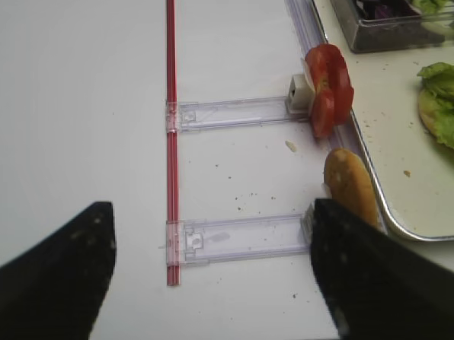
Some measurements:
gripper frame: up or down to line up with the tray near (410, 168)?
down
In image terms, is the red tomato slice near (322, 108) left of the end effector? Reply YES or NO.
NO
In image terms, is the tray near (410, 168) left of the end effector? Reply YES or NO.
NO
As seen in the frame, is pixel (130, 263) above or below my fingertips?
below
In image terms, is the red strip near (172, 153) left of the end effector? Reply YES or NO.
YES
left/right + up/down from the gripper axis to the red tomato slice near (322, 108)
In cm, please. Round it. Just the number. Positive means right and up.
(10, -3)
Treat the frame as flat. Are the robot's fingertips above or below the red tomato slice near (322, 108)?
below
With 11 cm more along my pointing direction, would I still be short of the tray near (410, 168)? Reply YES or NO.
YES
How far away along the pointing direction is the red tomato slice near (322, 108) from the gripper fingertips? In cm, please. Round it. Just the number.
23
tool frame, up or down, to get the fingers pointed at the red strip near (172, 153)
down
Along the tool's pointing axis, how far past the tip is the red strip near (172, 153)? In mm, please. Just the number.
252
